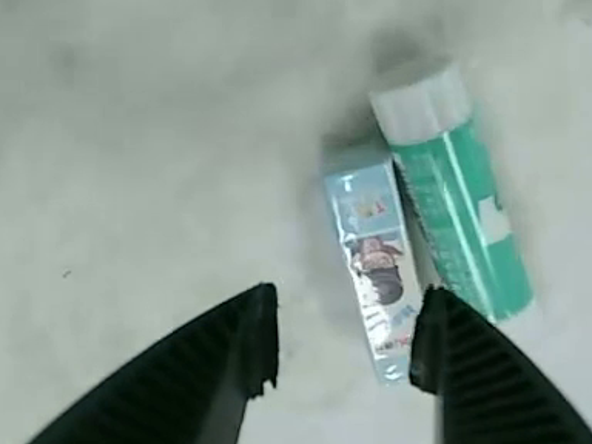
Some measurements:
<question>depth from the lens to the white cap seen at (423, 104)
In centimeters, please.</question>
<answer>Approx. 14.8 centimeters.</answer>
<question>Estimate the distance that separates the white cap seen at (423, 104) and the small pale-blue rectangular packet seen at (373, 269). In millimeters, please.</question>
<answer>Approx. 40 millimeters.</answer>
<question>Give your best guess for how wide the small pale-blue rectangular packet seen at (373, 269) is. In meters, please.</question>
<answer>Approx. 0.016 meters.</answer>
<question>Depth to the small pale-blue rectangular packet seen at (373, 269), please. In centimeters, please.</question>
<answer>Approx. 16.2 centimeters.</answer>
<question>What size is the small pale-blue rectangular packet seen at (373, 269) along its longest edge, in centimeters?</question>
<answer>Approx. 5.9 centimeters.</answer>
